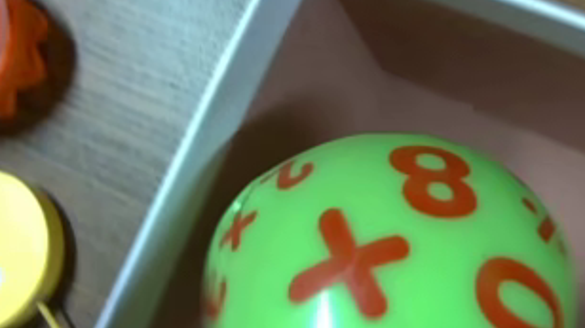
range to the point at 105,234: 205mm
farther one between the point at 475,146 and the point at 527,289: the point at 475,146
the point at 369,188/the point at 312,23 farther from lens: the point at 312,23
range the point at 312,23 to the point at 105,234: 121mm
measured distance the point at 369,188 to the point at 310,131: 57mm
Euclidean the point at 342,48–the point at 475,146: 60mm
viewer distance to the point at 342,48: 133mm
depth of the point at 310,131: 131mm
